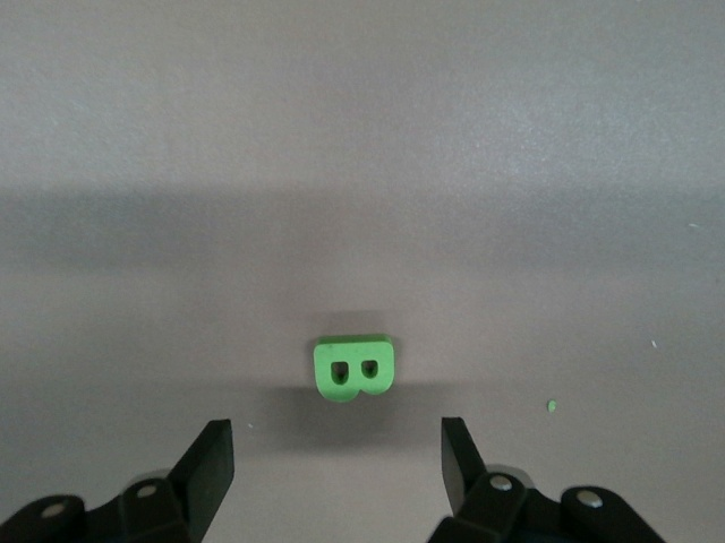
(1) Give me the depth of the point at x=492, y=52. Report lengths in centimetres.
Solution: About 15.6 cm.
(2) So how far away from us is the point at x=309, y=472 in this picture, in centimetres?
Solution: It's about 18.7 cm away.
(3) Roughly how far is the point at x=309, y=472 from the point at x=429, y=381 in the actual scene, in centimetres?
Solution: Somewhere around 6.5 cm.
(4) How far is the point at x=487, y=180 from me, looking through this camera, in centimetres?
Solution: Roughly 16.5 cm.
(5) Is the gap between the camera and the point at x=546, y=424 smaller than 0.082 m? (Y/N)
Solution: N
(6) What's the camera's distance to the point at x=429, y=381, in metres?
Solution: Approximately 0.180 m.
